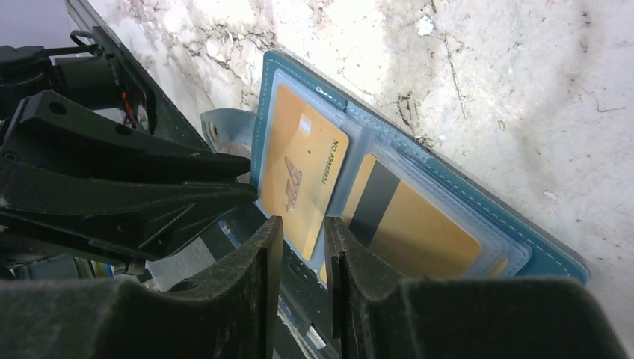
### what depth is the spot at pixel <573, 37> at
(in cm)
About 8.1 centimetres.

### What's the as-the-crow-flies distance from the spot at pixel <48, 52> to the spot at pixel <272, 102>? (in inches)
About 12.6 inches.

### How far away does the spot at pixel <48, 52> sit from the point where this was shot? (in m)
About 0.335 metres.

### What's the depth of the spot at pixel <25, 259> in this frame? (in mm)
About 198 millimetres.

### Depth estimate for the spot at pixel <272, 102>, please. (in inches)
About 6.8 inches.

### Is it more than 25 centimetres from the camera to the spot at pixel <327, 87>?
No.

